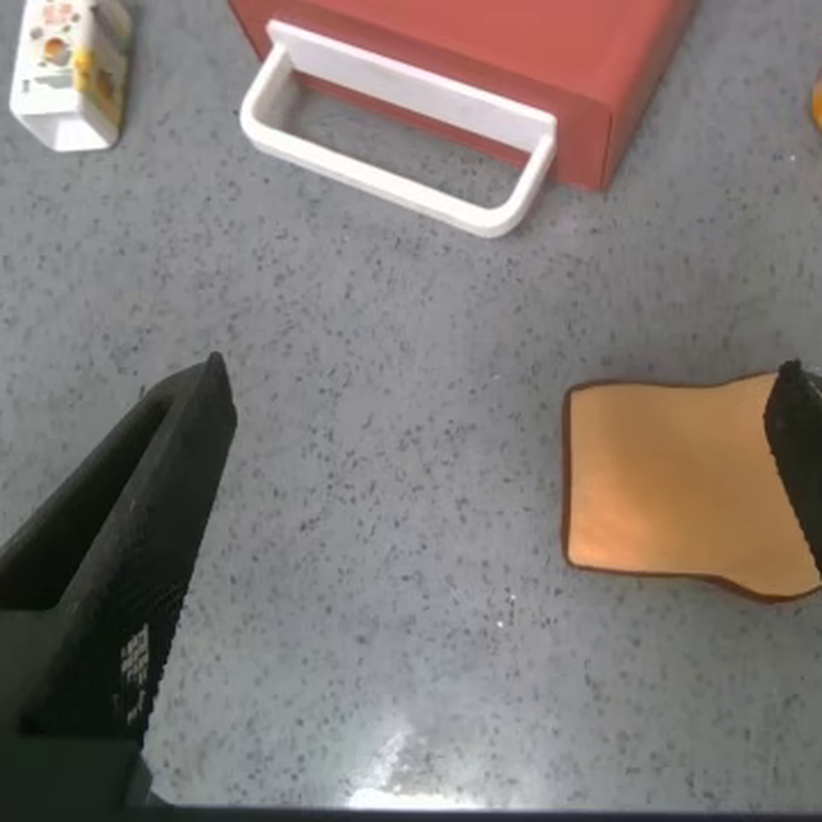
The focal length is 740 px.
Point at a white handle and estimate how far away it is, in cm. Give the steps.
Pixel: (313, 55)
Edge pixels: (375, 192), (418, 69)
Size in pixels = √((418 - 375)² + (192 - 69)²) = 130 px
Real size ≈ 5.8 cm
Distance from the camera = focal length × real size / size in pixels = 740 × 5.8 / 130 = 33.0 cm
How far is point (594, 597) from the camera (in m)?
0.333
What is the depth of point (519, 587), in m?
0.338
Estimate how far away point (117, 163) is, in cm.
41.5
